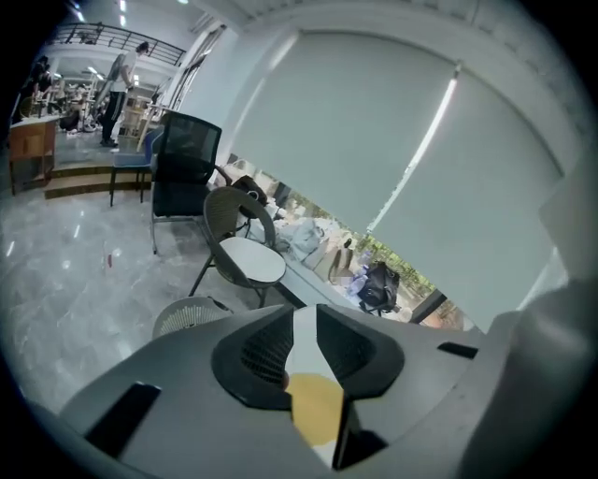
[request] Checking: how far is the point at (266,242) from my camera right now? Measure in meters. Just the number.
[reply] 0.951
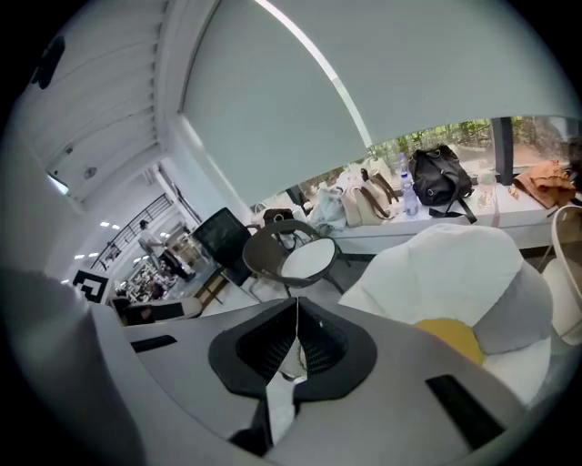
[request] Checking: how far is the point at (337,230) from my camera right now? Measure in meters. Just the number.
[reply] 0.968
